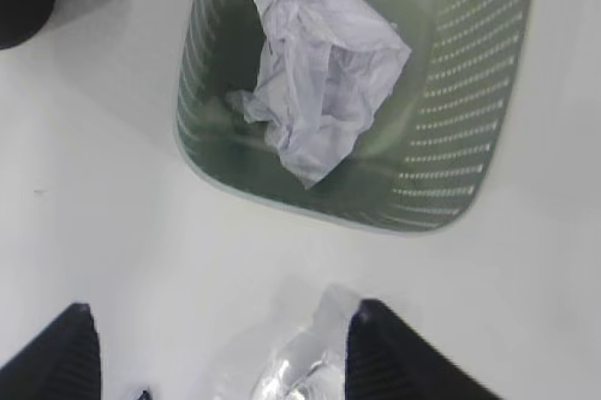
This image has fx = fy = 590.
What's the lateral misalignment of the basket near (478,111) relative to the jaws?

In the left-right direction, the basket near (478,111) is displaced from the claw by 0.133 meters right.

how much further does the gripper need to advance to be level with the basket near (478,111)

The forward offset of the basket near (478,111) from the gripper's fingertips along the gripper's axis is 0.186 meters.

